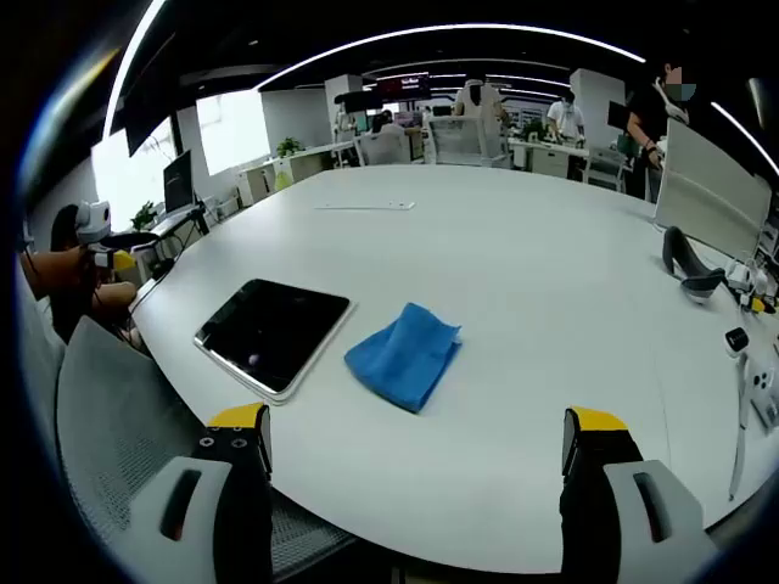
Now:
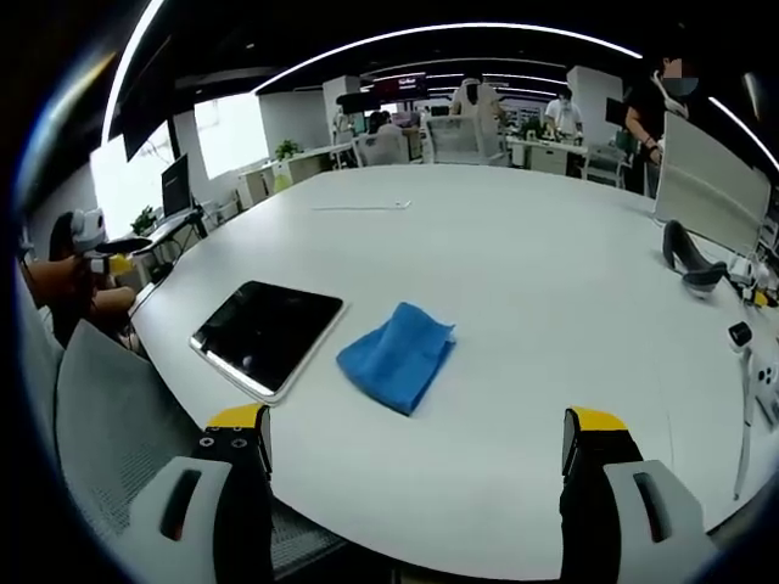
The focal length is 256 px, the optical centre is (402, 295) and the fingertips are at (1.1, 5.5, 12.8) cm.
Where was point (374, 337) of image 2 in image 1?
[382, 337]
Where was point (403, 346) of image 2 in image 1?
[411, 346]
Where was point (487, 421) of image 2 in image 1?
[491, 421]
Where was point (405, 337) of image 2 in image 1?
[413, 337]
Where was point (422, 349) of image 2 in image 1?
[430, 350]
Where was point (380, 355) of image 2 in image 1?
[389, 355]
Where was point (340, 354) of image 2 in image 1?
[347, 353]
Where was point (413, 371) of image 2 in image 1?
[421, 371]
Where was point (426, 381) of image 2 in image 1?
[433, 381]
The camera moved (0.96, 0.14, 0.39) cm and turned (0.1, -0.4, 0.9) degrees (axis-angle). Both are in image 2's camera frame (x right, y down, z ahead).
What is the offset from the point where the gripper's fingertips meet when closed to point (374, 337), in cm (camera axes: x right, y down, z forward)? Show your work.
Same point in image 1: (382, 337)
Lens distortion: small
With the camera's turn undone = (382, 337) rotated by (-0.1, 0.4, -0.9) degrees = (384, 338)
Disparity in x = 384 - 374 = 10 px
Pixels from centre = 384 - 402 = -18 px
Depth = (focal length * move right - pixels from centre * move ahead) / disparity = (256 * 0.96 - (-18) * 0.39) / 10 = (245.76 - (-7.02)) / 10 = 252.78 / 10 = 25.3 cm
Right of the camera ≈ -2.8 cm
Down from the camera ≈ 4.3 cm
From the fingertips = (right, down, depth) - fingertips = (-2.8, 4.3, 25.3) - (1.1, 5.5, 12.8) = (-3.9, -1.2, 12.5) cm
Between the fingers? no
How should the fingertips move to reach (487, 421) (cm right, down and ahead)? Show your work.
Same point in image 1: (491, 421)
Lens distortion: too large to triangulate
Depth ≈ 18.2 cm
Right of the camera ≈ 6.9 cm
Down from the camera ≈ 10.3 cm
From the fingertips = (right, down, depth) - fingertips = (6.9, 10.3, 18.2) - (1.1, 5.5, 12.8) = (5.8, 4.8, 5.4) cm
Between the fingers? no
